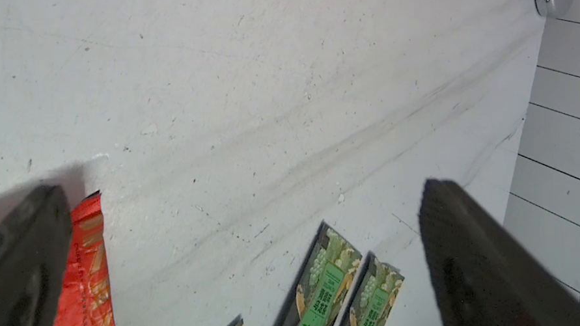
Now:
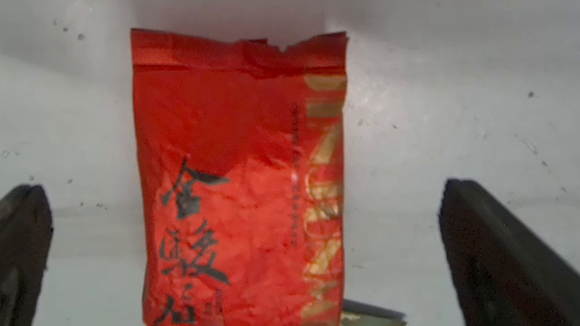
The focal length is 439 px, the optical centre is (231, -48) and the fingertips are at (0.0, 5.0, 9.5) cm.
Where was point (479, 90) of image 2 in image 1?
[170, 189]
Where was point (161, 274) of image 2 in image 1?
out of view
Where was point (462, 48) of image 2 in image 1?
[158, 171]
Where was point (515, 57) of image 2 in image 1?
[183, 165]
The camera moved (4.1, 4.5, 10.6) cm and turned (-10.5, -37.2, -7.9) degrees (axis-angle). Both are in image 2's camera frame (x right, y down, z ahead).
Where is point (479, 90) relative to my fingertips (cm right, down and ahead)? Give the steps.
Match in image 1: (170, 189)
Lens distortion: small, but non-square pixels can throw off triangulation
Depth ≈ 12.7 cm
Right of the camera ≈ 7.1 cm
Down from the camera ≈ 3.7 cm
From the fingertips = (right, down, depth) - fingertips = (7.1, 3.7, 12.7) - (0.0, 5.0, 9.5) = (7.1, -1.3, 3.2) cm
Between the fingers? no
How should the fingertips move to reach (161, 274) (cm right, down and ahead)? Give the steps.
Match in image 1: out of view, so can't triangulate
Depth ≈ 11.6 cm
Right of the camera ≈ -1.9 cm
Down from the camera ≈ 8.0 cm
From the fingertips = (right, down, depth) - fingertips = (-1.9, 8.0, 11.6) - (0.0, 5.0, 9.5) = (-1.9, 3.0, 2.1) cm
Between the fingers? no
